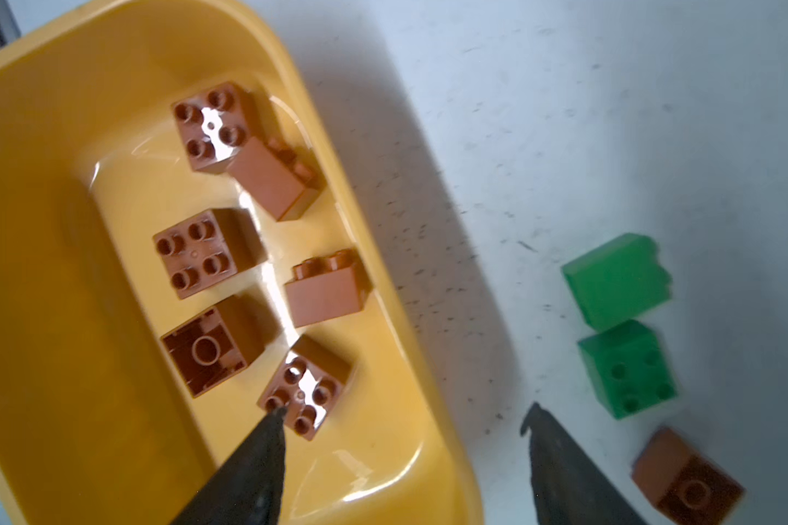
Q: Is the small green brick @ column 624, row 359 more than 2 inches wide from edge to edge?
A: No
Q: Assuming the brown lego @ column 686, row 487 stays put, should the small green brick @ column 624, row 359 be carried down or up in the picture to reach it?
A: down
